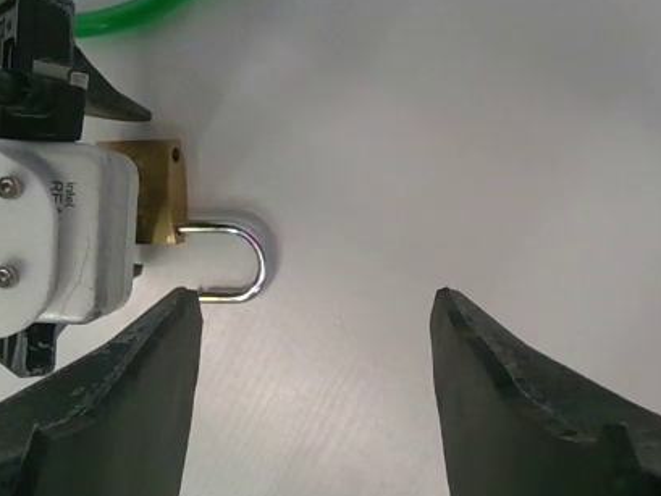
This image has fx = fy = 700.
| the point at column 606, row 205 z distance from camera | 274mm |
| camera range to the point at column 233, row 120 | 314mm |
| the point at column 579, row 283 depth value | 280mm |
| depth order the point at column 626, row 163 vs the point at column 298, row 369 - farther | the point at column 298, row 369 |
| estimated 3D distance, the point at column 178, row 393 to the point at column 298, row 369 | 193mm |
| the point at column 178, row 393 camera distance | 126mm |
